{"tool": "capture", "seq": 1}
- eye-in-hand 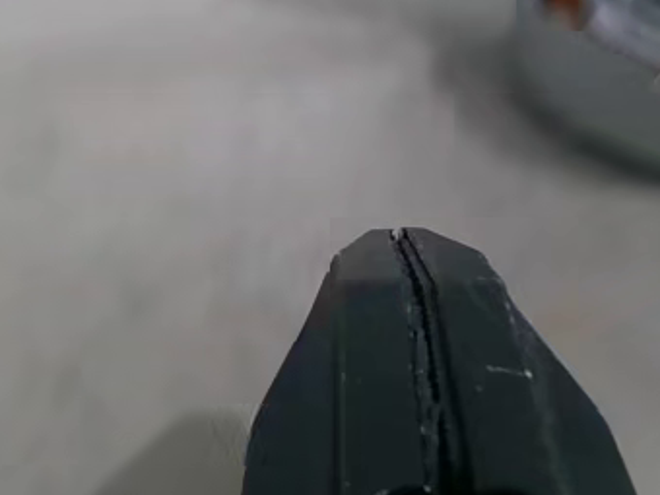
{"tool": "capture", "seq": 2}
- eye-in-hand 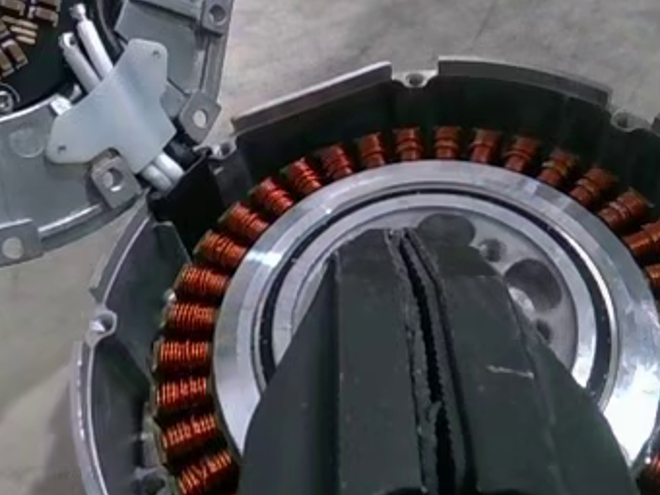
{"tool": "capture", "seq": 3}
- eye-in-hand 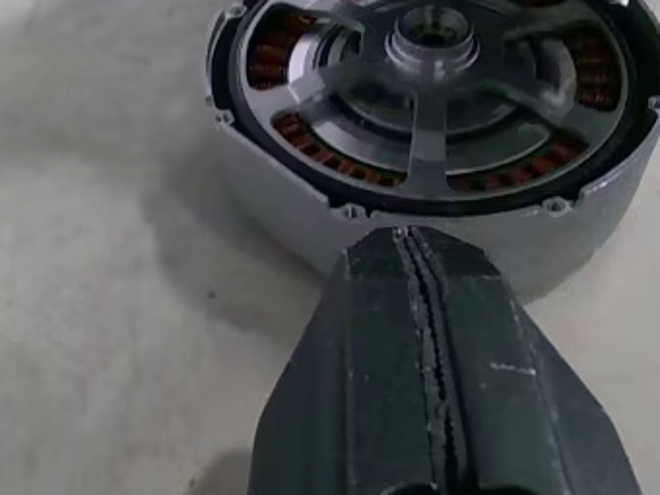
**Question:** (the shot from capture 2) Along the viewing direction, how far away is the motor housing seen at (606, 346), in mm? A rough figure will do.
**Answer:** 101

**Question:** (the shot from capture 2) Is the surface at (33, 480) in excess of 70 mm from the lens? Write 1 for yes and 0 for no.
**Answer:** 1

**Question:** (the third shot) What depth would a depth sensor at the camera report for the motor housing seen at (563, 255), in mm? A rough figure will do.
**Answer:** 139

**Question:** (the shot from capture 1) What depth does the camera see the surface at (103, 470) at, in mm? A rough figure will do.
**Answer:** 122

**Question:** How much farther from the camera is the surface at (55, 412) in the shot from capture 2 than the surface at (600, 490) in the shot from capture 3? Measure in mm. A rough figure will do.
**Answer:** 68

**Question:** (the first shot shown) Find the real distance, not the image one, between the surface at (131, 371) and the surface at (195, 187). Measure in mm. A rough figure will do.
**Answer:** 49

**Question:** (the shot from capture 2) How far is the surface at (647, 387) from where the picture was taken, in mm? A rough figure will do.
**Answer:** 98

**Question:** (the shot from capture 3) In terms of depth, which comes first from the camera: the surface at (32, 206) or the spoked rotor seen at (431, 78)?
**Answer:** spoked rotor seen at (431, 78)

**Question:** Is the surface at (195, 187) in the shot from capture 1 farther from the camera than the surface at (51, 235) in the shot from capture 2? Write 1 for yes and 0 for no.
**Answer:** 1

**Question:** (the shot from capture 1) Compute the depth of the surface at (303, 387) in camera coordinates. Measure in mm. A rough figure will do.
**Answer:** 69

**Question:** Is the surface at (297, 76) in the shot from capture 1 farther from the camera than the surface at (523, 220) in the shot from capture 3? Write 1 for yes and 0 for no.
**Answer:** 1

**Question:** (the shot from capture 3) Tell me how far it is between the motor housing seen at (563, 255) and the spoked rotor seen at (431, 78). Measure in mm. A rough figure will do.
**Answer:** 41

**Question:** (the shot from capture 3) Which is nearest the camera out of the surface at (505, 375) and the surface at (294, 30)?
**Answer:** surface at (505, 375)

